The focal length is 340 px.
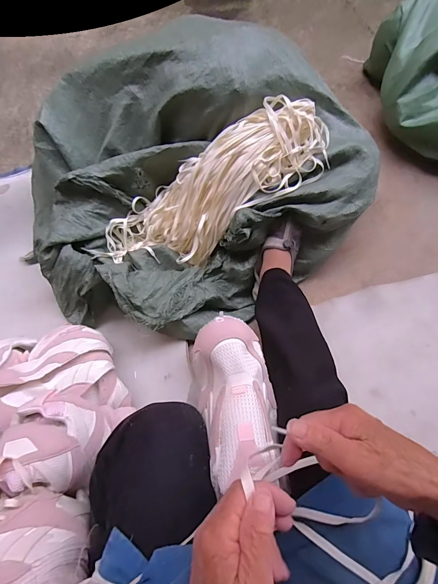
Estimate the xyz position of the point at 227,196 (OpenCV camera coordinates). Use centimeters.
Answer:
(1.8, -19.7, 69.8)

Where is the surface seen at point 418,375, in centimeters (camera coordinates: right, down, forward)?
(45.4, 19.1, 76.7)

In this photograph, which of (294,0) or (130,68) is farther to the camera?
(294,0)

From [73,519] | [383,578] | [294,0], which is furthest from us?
[294,0]

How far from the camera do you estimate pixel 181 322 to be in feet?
2.38

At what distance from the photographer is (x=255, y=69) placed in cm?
67.4

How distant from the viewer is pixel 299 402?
42.5 cm

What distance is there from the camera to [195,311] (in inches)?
28.71

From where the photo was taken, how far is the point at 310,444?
26.2 centimetres

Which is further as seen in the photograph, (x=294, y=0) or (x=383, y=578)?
(x=294, y=0)

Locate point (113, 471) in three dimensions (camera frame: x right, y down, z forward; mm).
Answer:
(-121, 206, 387)

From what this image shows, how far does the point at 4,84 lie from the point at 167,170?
2.834 ft

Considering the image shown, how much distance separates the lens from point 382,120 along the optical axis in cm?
107.0

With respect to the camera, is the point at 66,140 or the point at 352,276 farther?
the point at 352,276

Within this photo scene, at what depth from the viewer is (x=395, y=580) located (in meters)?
0.32

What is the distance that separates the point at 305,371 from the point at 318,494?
0.467ft

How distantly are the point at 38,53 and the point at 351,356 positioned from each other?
1472 mm

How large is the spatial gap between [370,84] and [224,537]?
1.42m

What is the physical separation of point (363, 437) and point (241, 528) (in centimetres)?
11.1

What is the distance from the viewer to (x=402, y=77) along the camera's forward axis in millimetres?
918

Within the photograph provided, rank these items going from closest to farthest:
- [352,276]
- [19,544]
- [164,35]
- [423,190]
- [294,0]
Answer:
[19,544], [164,35], [352,276], [423,190], [294,0]

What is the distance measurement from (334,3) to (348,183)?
50.22 inches

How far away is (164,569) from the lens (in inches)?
12.00
